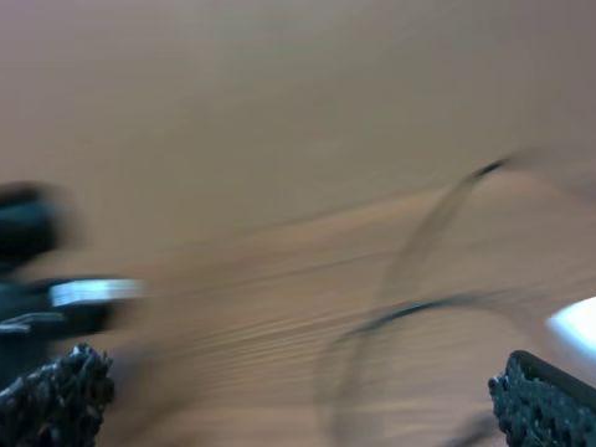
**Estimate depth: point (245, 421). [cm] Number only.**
35.8

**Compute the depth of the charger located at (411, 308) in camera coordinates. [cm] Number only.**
37.8

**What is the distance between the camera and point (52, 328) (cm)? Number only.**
26.7

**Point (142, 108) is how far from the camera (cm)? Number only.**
70.0

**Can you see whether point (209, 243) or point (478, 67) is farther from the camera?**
point (209, 243)

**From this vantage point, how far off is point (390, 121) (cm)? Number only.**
57.6

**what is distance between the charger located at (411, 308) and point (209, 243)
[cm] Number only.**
51.9

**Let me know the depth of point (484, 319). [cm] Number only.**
32.6

